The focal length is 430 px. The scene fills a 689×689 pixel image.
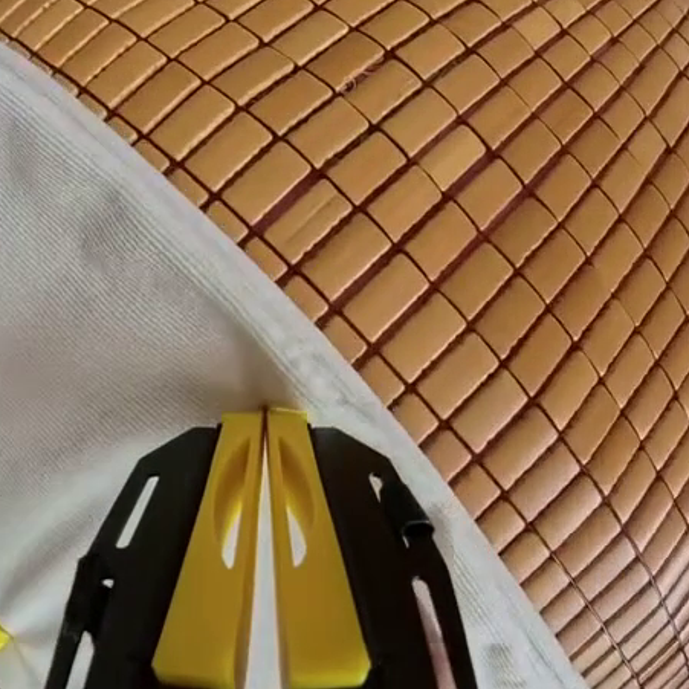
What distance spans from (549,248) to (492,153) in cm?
5.4

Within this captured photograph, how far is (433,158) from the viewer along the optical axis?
0.199 meters

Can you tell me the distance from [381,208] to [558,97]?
0.138 meters

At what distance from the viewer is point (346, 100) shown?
0.194 m

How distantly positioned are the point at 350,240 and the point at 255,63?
0.339ft

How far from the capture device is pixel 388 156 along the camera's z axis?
0.195 metres

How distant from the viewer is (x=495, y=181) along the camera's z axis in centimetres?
20.4

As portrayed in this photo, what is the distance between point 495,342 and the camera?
19.6 cm

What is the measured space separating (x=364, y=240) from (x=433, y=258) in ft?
0.106

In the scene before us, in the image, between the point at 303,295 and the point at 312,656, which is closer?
the point at 312,656

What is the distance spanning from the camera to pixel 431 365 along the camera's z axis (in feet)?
0.621

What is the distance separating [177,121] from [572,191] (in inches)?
7.82

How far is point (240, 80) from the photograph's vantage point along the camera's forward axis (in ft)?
0.612

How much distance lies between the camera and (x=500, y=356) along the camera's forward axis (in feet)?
0.640

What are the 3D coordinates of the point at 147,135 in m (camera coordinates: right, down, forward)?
(-0.087, -0.102, 0.178)

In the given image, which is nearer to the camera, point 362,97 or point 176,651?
point 176,651

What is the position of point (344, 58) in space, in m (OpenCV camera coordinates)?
(0.006, -0.144, 0.196)

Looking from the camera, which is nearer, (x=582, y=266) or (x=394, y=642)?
(x=394, y=642)

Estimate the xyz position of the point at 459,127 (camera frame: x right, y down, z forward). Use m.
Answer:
(0.060, -0.108, 0.203)

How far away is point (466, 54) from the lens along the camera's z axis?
208 millimetres
